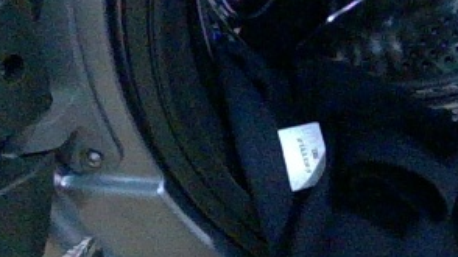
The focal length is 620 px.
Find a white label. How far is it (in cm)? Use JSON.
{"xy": [299, 156], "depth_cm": 35.6}
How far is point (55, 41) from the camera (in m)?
0.287
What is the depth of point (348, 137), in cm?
36.4
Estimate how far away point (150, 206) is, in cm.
34.2
